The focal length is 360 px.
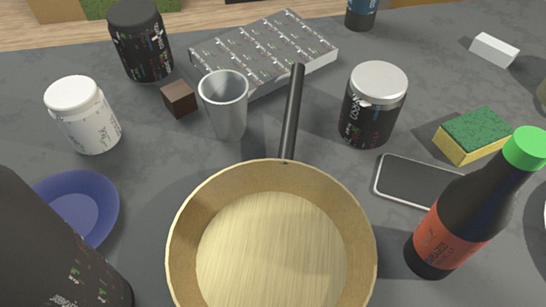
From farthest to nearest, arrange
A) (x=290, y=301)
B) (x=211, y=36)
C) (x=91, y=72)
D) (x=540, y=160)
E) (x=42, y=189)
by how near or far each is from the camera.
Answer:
(x=211, y=36) > (x=91, y=72) > (x=42, y=189) > (x=290, y=301) > (x=540, y=160)

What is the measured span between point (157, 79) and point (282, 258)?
384 mm

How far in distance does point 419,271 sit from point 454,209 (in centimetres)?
13.1

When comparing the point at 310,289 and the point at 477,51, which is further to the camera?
the point at 477,51

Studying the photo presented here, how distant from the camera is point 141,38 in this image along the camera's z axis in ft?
1.846

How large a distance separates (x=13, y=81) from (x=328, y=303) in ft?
2.116

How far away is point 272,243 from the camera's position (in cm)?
45.7

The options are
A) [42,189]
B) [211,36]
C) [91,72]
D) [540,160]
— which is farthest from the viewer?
[211,36]

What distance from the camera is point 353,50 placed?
0.694m

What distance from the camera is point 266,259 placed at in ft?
1.459

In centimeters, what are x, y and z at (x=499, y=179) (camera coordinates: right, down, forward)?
(18.2, 2.1, 29.0)

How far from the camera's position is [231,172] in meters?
0.478

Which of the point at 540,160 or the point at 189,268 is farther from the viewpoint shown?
the point at 189,268

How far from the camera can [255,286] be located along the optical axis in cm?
42.5

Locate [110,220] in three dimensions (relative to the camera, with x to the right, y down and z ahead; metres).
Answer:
(-0.209, 0.086, 0.464)

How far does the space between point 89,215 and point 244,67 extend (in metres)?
0.331

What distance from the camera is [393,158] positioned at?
53.1cm

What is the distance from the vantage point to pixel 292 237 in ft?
1.516

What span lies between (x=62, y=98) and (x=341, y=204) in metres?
0.389

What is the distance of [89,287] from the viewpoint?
315 millimetres

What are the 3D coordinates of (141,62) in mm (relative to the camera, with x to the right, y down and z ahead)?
(-218, -150, 596)

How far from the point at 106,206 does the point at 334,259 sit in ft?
1.003
